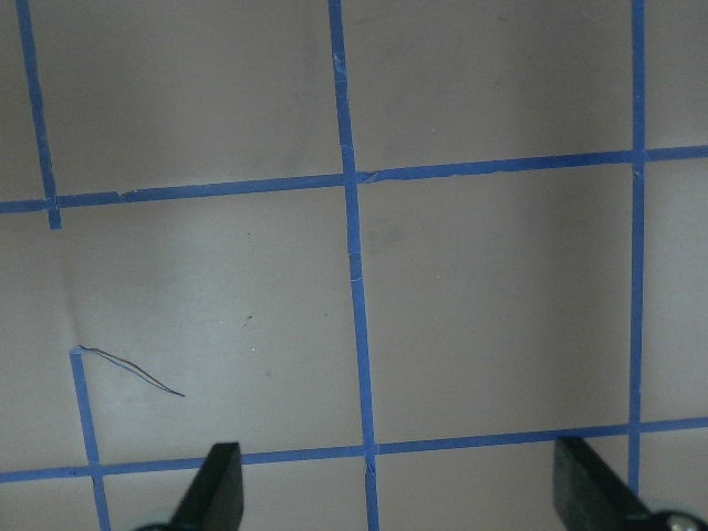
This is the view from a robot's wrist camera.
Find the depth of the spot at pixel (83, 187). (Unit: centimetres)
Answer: In camera coordinates, the spot at pixel (83, 187) has a depth of 42.1 centimetres.
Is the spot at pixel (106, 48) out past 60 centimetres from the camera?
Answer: no
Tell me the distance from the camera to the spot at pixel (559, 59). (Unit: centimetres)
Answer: The range from the camera to the spot at pixel (559, 59) is 41.1 centimetres.
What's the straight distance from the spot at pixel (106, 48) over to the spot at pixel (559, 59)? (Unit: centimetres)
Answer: The spot at pixel (559, 59) lies at a distance from the spot at pixel (106, 48) of about 35.9 centimetres.
